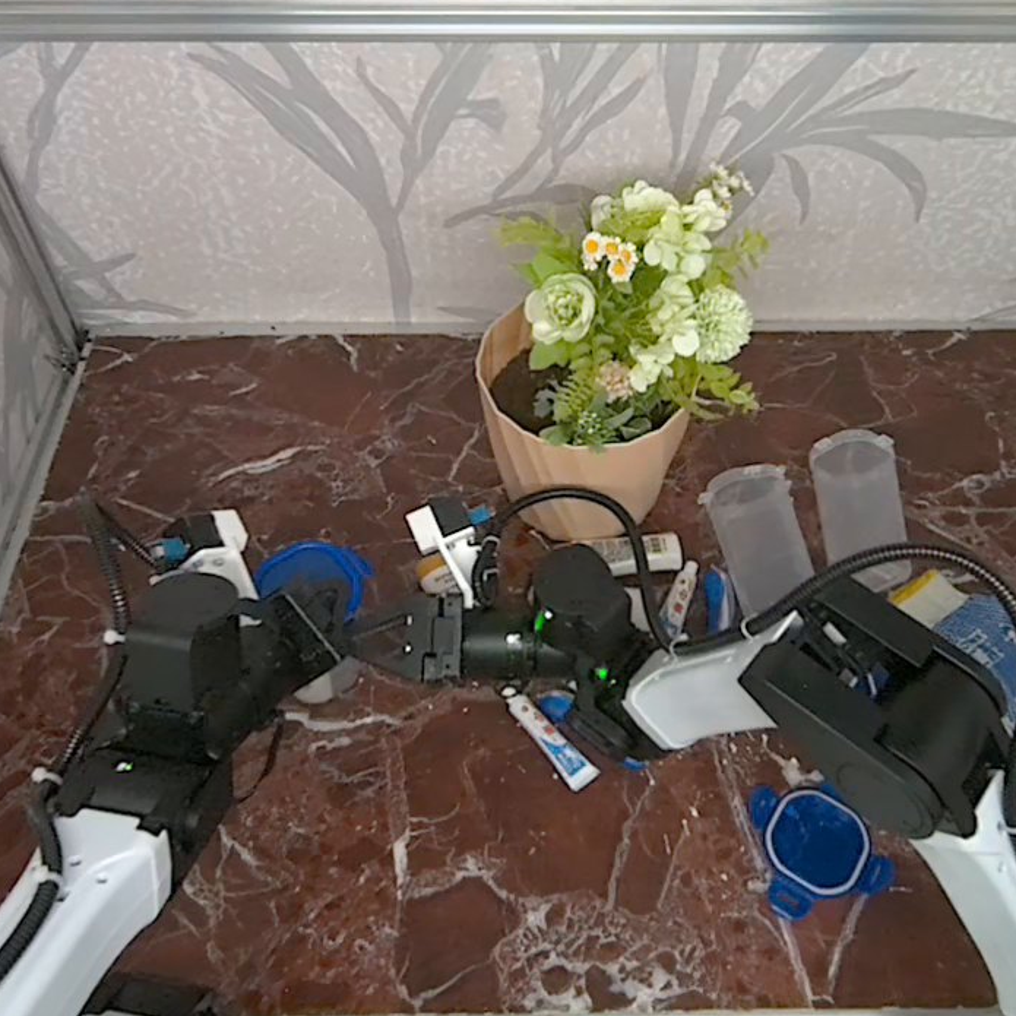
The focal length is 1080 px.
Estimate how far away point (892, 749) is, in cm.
56.7
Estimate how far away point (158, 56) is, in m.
1.007
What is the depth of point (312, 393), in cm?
118.6
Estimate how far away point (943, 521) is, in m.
1.070
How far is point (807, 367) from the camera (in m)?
1.206
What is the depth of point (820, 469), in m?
1.075
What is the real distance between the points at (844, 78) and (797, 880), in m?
0.725
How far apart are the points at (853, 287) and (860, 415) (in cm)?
16.6
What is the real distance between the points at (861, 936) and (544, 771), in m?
0.274
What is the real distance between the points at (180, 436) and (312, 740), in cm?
38.5
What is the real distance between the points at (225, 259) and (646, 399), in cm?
53.8
